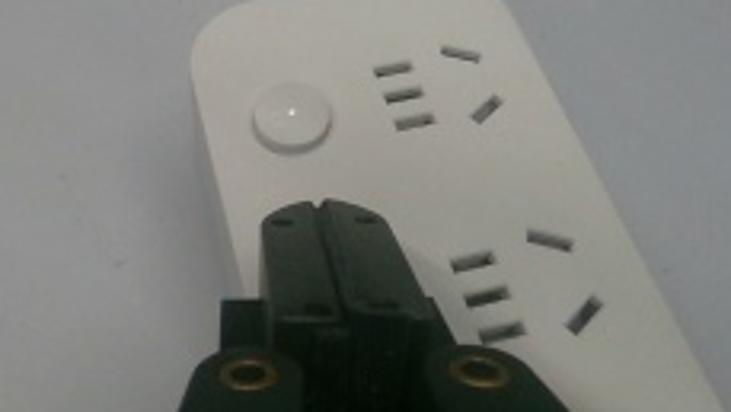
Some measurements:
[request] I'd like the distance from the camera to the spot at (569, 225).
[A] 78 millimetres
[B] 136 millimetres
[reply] B
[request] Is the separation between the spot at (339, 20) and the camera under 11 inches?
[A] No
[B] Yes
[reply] B
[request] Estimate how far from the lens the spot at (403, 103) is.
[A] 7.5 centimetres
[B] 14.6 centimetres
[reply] B
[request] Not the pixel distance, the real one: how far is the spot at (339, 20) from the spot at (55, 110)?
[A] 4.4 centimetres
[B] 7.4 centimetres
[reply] B
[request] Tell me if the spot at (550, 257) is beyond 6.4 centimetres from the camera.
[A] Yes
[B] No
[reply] A
